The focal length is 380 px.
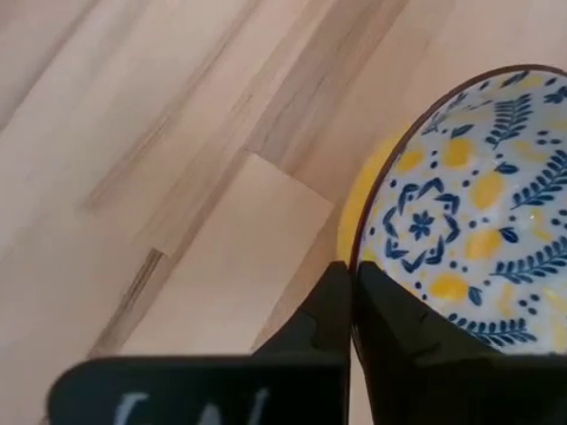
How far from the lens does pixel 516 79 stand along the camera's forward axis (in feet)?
0.393

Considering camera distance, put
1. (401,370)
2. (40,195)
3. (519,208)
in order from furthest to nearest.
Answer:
(519,208) > (40,195) > (401,370)

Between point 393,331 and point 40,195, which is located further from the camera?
point 40,195

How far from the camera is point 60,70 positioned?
13.3 centimetres

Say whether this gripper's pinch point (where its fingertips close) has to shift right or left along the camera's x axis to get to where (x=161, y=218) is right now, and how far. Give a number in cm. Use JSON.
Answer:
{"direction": "left", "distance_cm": 6.5}

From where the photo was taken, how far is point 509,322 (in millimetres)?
147

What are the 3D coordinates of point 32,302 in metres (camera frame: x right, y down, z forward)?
(-0.083, 0.030, 0.135)

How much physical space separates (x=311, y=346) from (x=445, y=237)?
117 millimetres

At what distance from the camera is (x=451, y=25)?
0.170 m

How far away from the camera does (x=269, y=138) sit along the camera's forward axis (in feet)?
0.501

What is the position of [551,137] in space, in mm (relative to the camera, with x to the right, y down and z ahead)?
(104, -29, 139)

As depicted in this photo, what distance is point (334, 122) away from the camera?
159 mm

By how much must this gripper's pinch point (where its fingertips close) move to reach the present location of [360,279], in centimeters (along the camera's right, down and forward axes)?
(-0.2, -0.4, -1.7)

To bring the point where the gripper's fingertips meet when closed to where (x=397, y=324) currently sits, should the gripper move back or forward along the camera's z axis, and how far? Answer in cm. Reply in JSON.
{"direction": "back", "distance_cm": 4.0}

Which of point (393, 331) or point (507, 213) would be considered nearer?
point (393, 331)

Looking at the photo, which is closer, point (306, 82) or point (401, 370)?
point (401, 370)

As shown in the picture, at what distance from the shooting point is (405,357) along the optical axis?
60mm

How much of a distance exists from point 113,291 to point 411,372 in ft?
0.380

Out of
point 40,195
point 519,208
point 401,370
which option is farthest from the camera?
point 519,208

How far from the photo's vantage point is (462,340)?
61 mm

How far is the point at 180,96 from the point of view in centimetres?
14.3

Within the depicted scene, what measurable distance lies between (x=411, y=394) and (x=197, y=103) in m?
0.122

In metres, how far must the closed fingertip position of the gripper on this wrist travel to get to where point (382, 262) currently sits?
0.045

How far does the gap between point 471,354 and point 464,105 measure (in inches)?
4.14

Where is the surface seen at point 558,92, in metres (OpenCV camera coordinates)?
(0.096, -0.042, 0.125)

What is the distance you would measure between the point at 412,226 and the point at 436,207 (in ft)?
0.044

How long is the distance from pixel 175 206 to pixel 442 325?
0.107m
